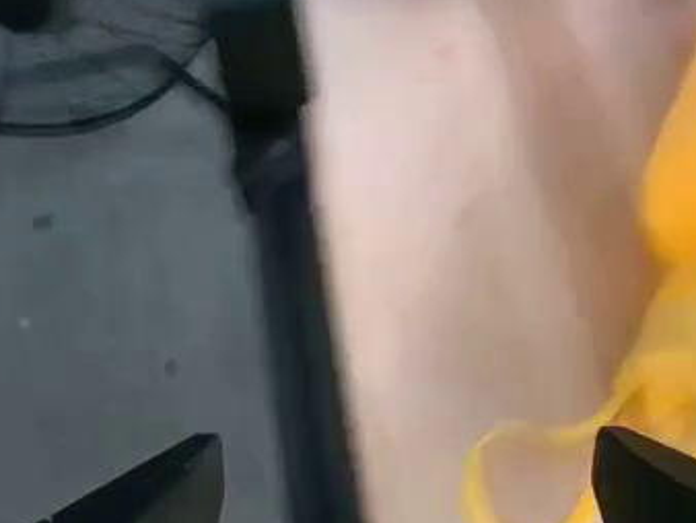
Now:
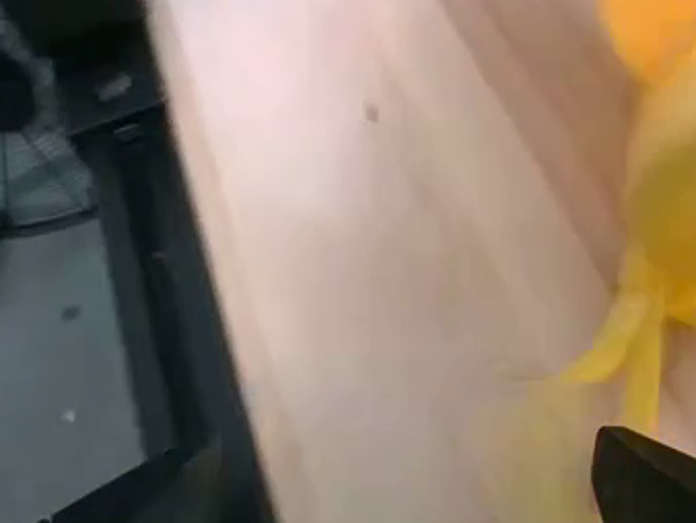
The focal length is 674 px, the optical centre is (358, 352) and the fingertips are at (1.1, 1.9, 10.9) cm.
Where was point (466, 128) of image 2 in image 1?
[530, 247]
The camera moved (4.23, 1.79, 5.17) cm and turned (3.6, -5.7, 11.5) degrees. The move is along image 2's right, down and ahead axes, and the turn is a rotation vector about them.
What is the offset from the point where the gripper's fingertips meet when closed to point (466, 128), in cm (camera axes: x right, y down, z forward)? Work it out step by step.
In image 1: (530, 247)
Lens distortion: small
With the camera's turn undone = (530, 247) rotated by (-3.6, 5.7, -11.5) degrees = (580, 248)
Parallax in y = 248 − 128 = 120 px
Pixels from centre = 248 − 352 = -104 px
Depth = (focal length × move down − pixels from centre × move ahead) / parallax = (674 × 1.79 − (-104) × 5.17) / 120 = (1206.46 − (-537.68)) / 120 = 1744.14 / 120 = 14.5 cm
Right of the camera = (x − centre x) × depth / focal length = (466 − 358) × 14.5 / 674 = 2.3 cm
Down from the camera = (y − centre y) × depth / focal length = (128 − 352) × 14.5 / 674 = -4.8 cm
From the fingertips = (right, down, depth) − fingertips = (2.3, -4.8, 14.5) − (1.1, 1.9, 10.9) = (1.2, -6.7, 3.6) cm
Would closing now pinch that exact spot? no
